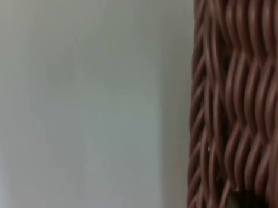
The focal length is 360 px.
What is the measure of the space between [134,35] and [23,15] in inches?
2.50

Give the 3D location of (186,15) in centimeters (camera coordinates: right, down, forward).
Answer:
(2.9, -5.5, 22.8)

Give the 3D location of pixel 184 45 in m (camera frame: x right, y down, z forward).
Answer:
(0.028, -0.037, 0.232)

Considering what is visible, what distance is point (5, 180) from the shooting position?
192 millimetres

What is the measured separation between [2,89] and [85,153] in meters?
0.060

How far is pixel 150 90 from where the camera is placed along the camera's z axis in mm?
226

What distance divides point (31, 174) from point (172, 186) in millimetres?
98

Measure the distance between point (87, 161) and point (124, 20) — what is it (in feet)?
0.280

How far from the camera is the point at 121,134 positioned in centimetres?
22.2

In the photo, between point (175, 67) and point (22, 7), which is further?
point (175, 67)

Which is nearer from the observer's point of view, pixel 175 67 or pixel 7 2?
pixel 7 2

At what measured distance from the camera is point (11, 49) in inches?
7.23

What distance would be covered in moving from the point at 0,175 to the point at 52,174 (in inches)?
1.10

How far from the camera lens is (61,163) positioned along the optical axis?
0.675 feet

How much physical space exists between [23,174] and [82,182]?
0.118 ft

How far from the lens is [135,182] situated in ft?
0.764

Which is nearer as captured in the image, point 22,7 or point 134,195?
point 22,7

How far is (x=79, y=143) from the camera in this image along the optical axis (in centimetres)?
20.9

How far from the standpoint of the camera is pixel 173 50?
0.229 m

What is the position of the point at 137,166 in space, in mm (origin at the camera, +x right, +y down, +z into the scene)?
(-1, 40, 231)

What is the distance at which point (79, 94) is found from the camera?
0.204 m
